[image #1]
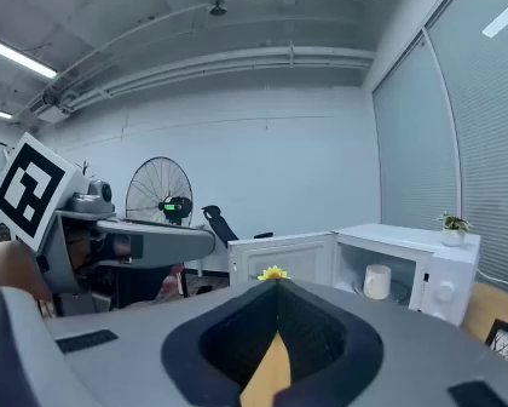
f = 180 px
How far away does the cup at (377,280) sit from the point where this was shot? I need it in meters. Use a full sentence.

The range from the camera to the cup at (377,280) is 0.46m.

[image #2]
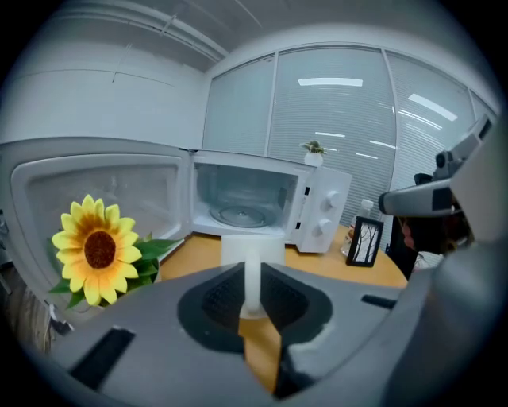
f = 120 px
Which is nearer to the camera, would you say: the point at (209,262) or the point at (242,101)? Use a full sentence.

From the camera's viewpoint, the closer of the point at (209,262) and the point at (242,101) is the point at (209,262).

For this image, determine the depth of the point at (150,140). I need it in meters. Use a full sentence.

The camera sees the point at (150,140) at a depth of 1.16m.

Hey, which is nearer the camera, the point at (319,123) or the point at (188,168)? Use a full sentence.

Comparing how far the point at (319,123) and the point at (188,168) are from the camera, the nearer is the point at (188,168).

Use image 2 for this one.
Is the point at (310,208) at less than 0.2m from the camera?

No.

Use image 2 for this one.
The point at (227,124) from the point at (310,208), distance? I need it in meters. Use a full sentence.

A straight line from the point at (227,124) to the point at (310,208) would be 1.53m long.

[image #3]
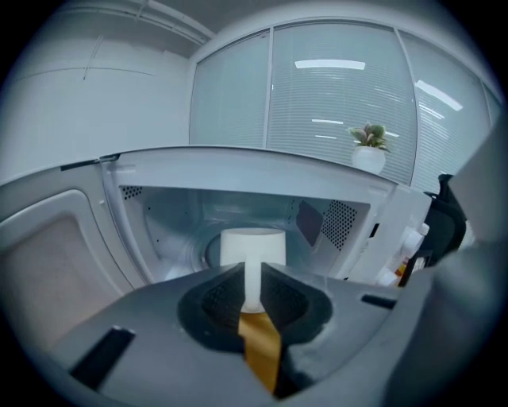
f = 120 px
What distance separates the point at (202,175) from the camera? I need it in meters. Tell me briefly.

The point at (202,175) appears at a camera distance of 0.09m.

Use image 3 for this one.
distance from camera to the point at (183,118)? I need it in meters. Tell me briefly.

The depth of the point at (183,118) is 1.30m.

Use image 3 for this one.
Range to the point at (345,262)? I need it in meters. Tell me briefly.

The point at (345,262) sits 0.13m from the camera.

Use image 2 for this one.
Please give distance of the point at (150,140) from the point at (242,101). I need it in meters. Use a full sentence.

The point at (150,140) and the point at (242,101) sit about 1.27m from each other.

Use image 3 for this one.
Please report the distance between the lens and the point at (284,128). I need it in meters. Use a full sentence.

As far as I can tell, the point at (284,128) is 0.79m from the camera.

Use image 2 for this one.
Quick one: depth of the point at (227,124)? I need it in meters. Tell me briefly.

The point at (227,124) is at a depth of 1.34m.

